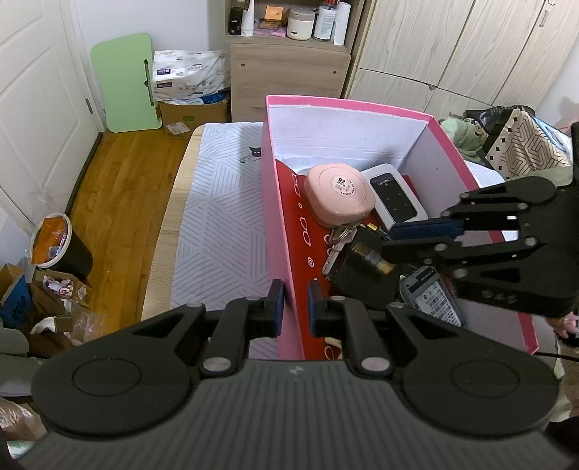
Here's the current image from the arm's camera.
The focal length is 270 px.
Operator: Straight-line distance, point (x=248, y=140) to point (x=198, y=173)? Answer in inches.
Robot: Best guess: 3.4 inches.
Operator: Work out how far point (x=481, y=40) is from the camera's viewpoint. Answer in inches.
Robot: The camera is 27.2 inches from point (x=481, y=40).
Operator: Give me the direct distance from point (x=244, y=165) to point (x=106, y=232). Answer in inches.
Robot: Just about 39.6 inches.
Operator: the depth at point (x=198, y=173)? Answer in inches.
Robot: Point (x=198, y=173) sits about 12.4 inches away.
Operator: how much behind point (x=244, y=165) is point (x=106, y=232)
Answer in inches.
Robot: Around 25.5 inches, I think.
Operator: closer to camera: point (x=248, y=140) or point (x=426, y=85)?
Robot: Point (x=248, y=140) is closest.
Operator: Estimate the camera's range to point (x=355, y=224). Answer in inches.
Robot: It's 11.4 inches away.
